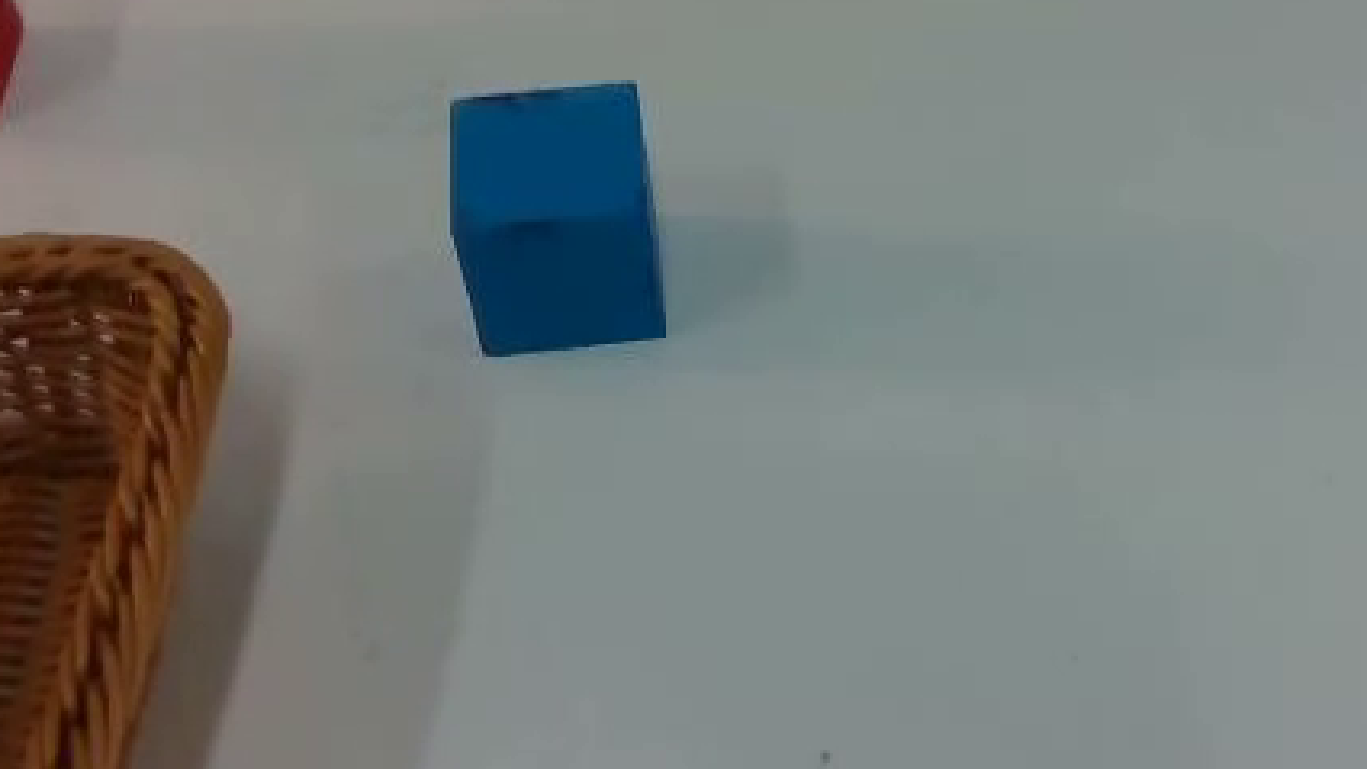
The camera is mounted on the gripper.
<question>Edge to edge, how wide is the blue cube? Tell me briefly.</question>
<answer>Something like 4.9 cm.</answer>
